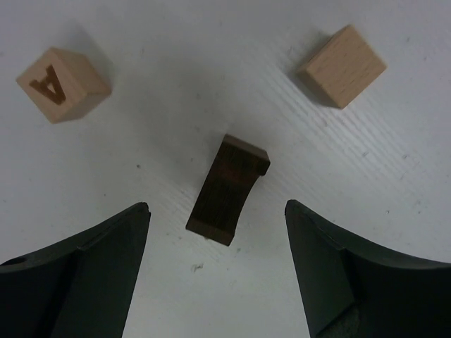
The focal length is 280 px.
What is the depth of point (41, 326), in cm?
6.6
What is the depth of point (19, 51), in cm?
17.3
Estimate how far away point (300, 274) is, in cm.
12.1
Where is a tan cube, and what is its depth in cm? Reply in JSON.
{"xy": [61, 82], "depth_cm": 14.9}
